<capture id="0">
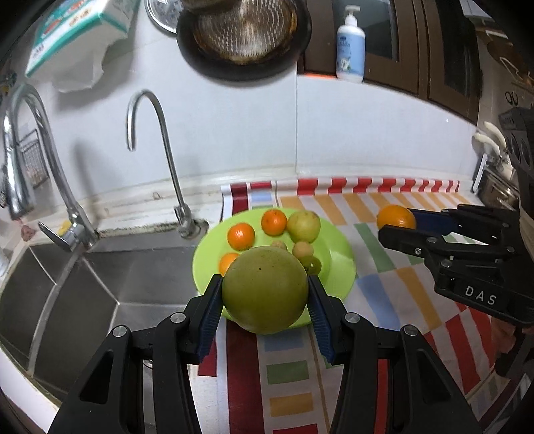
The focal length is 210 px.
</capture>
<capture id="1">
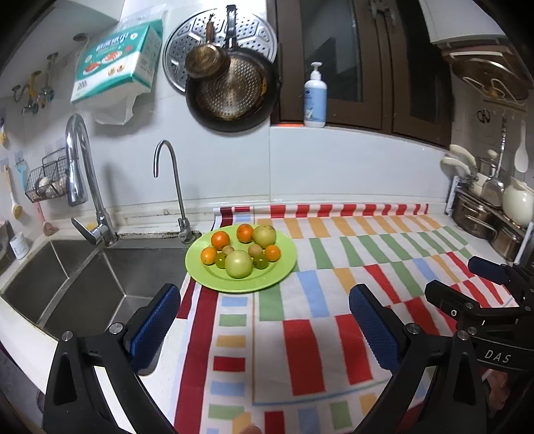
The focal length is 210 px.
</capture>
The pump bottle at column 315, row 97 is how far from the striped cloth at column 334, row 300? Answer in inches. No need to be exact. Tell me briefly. About 19 inches.
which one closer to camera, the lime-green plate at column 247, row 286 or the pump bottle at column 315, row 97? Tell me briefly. The lime-green plate is closer.
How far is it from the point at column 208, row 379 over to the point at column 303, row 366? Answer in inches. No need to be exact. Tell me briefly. Best guess: 5 inches.
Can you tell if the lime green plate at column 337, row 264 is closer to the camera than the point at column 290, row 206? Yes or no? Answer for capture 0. yes
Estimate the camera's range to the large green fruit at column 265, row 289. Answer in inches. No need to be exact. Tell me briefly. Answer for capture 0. Roughly 4 inches.
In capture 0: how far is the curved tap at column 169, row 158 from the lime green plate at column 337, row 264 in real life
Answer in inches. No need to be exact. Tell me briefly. About 11 inches apart.
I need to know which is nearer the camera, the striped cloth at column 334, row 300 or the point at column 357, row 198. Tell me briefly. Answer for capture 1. The closer one is the striped cloth at column 334, row 300.
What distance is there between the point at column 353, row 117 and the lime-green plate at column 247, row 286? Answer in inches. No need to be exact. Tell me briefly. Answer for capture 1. Approximately 22 inches.
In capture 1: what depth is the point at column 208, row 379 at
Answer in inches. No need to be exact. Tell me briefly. Depth: 8 inches.
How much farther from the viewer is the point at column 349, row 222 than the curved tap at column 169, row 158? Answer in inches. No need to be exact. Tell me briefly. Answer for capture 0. The point at column 349, row 222 is 3 inches farther back.
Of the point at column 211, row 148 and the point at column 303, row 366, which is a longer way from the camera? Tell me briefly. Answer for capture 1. The point at column 211, row 148, by depth.
